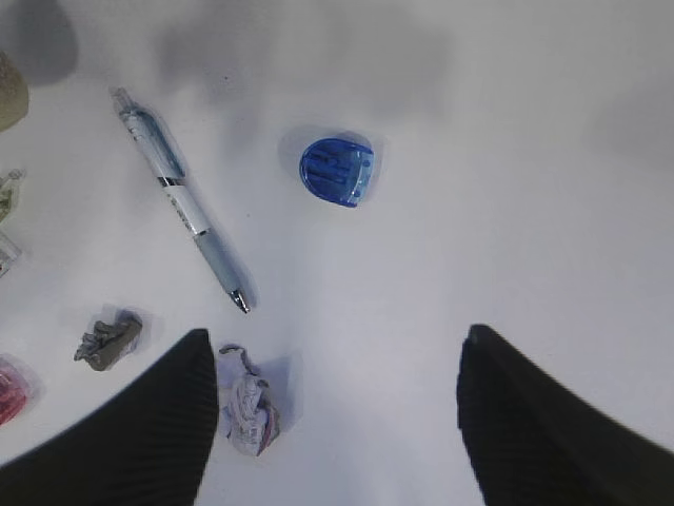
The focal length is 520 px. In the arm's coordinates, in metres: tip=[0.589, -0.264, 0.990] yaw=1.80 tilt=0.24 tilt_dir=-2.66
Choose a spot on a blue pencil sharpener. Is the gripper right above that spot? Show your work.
Blue pencil sharpener: pixel (338, 172)
Spot straight below the gripper: (347, 212)
Error right in the picture ≈ -0.005 m
Error up in the picture ≈ 0.026 m
Picture right, in the arm's axes = (cos(yaw), sin(yaw)) = (cos(1.80), sin(1.80)) = (-0.227, 0.974)
Picture up, in the arm's axes = (-sin(yaw), cos(yaw)) = (-0.974, -0.227)
Move = error right · picture right + error up · picture up = -0.005 · (-0.227, 0.974) + 0.026 · (-0.974, -0.227) = (-0.024, -0.011) m
Goal = tip + move = (0.589, -0.264) + (-0.024, -0.011) = (0.565, -0.275) m
Distance to move = √((-0.024)² + (-0.011)²) = 0.026 m
Lined up (within 0.02 m)? 0.026 ≥ 0.02, so no
